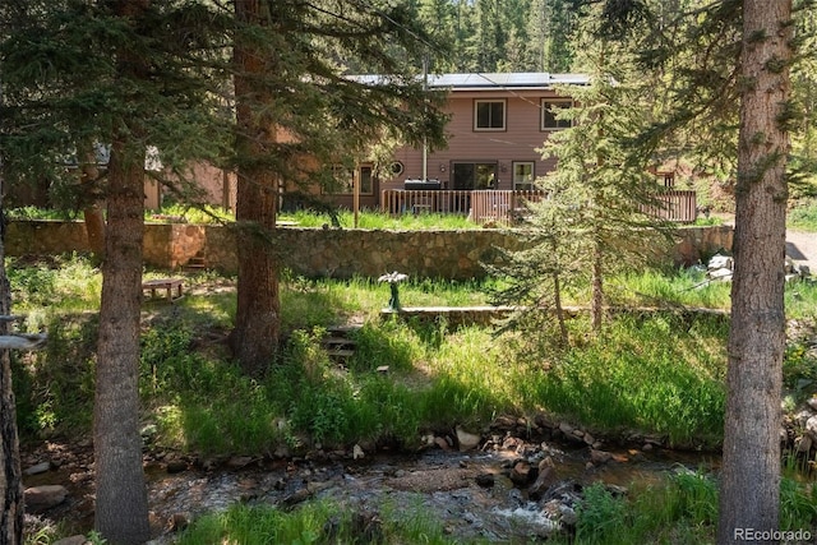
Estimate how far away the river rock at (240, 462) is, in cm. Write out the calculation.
Edge pixels: (227, 463), (253, 461)
True span ≈ 32.7 cm
Apparent span = √((253 − 227)² + (463 − 461)²) = 26 px
Focal length ≈ 640 px
Depth = focal length × true span / apparent span = 640 × 32.7 / 26 = 804.9 cm
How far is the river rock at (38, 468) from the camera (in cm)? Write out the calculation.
Edge pixels: (25, 473), (50, 464)
True span ≈ 32.9 cm
Apparent span = √((50 − 25)² + (473 − 464)²) = 27 px
Depth = focal length × true span / apparent span = 640 × 32.9 / 27 = 779.9 cm
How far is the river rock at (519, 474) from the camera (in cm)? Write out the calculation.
Edge pixels: (520, 460), (520, 486)
True span ≈ 31.9 cm
Apparent span = 486 − 460 = 26 px
Depth = focal length × true span / apparent span = 640 × 31.9 / 26 = 785.2 cm
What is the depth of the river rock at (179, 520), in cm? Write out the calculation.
Edge pixels: (167, 522), (190, 522)
True span ≈ 22.0 cm
Apparent span = 190 − 167 = 23 px
Depth = focal length × true span / apparent span = 640 × 22.0 / 23 = 612.2 cm
